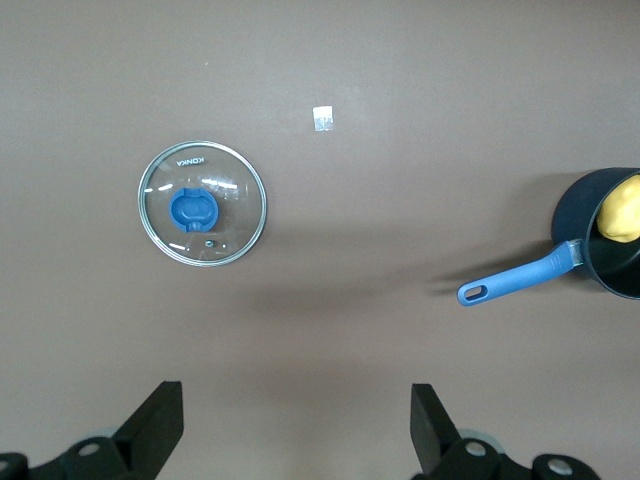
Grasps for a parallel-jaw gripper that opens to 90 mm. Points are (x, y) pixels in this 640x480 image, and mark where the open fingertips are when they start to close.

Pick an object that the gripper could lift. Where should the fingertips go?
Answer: [[184, 178], [214, 234]]

